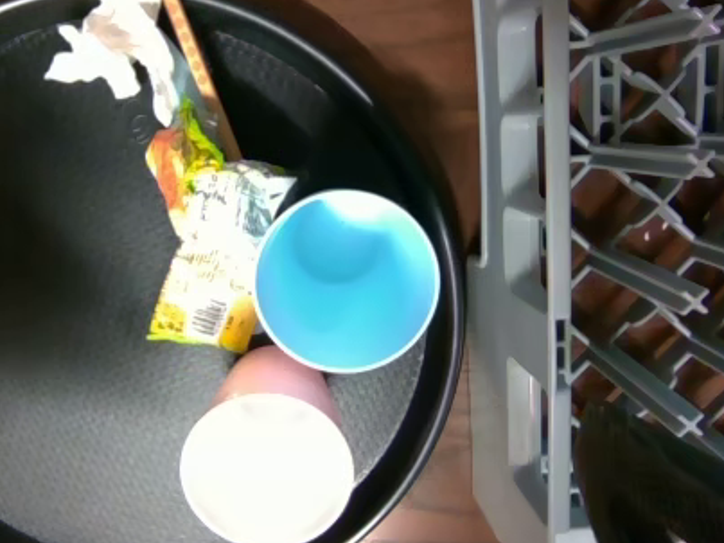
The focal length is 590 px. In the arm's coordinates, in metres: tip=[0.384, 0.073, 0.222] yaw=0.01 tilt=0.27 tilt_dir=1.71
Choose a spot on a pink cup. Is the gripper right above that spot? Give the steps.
Pink cup: at (266, 457)
Spot straight below the gripper: (295, 241)
Offset right in the picture ≈ -0.011 m
Offset up in the picture ≈ -0.087 m
Picture right, in the arm's axes = (cos(yaw), sin(yaw)) = (cos(0.01), sin(0.01)) = (1.000, 0.010)
Picture up, in the arm's axes = (-sin(yaw), cos(yaw)) = (-0.010, 1.000)
Move = offset right × picture right + offset up × picture up = -0.011 × (1.000, 0.010) + (-0.087) × (-0.010, 1.000) = (-0.010, -0.087) m
Target = tip + move = (0.384, 0.073) + (-0.010, -0.087) = (0.374, -0.014) m
Distance to move = √((-0.010)² + (-0.087)²) = 0.088 m
Lined up (within 0.02 m)? 0.088 ≥ 0.02, so no
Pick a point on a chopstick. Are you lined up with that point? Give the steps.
Chopstick: at (178, 26)
Spot straight below the gripper: (295, 241)
Offset right in the picture ≈ -0.056 m
Offset up in the picture ≈ 0.105 m
Picture right, in the arm's axes = (cos(yaw), sin(yaw)) = (cos(0.01), sin(0.01)) = (1.000, 0.010)
Picture up, in the arm's axes = (-sin(yaw), cos(yaw)) = (-0.010, 1.000)
Move = offset right × picture right + offset up × picture up = -0.056 × (1.000, 0.010) + 0.105 × (-0.010, 1.000) = (-0.057, 0.104) m
Target = tip + move = (0.384, 0.073) + (-0.057, 0.104) = (0.327, 0.177) m
Distance to move = √((-0.057)² + 0.104²) = 0.119 m
Lined up (within 0.02 m)? 0.119 ≥ 0.02, so no
